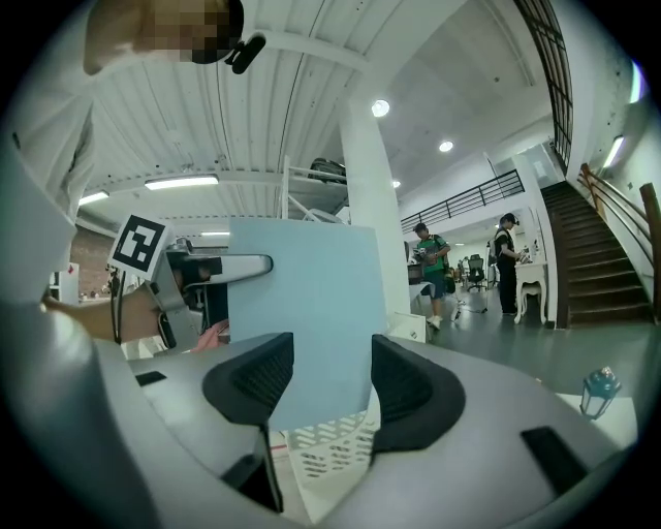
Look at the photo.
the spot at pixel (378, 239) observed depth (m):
0.88
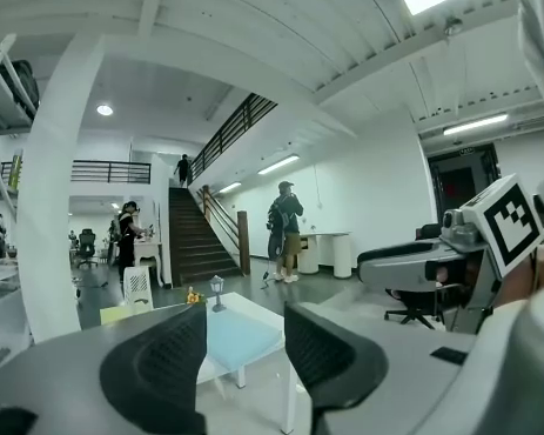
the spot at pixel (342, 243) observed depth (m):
2.78
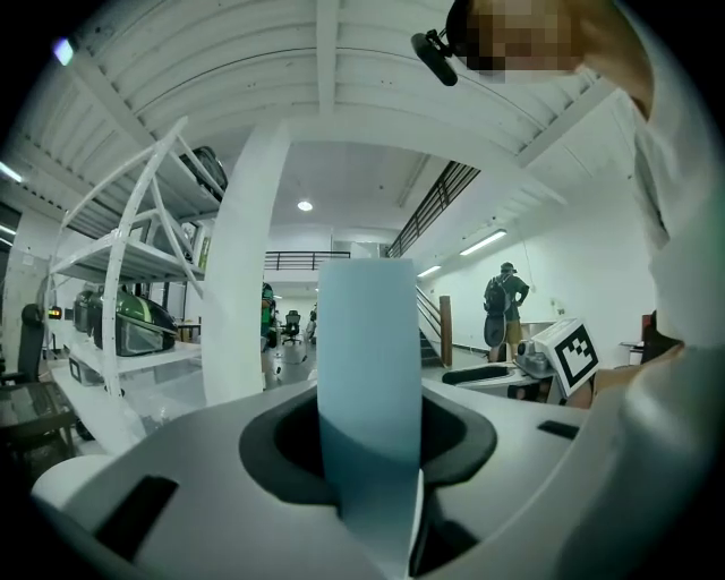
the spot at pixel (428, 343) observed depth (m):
3.24
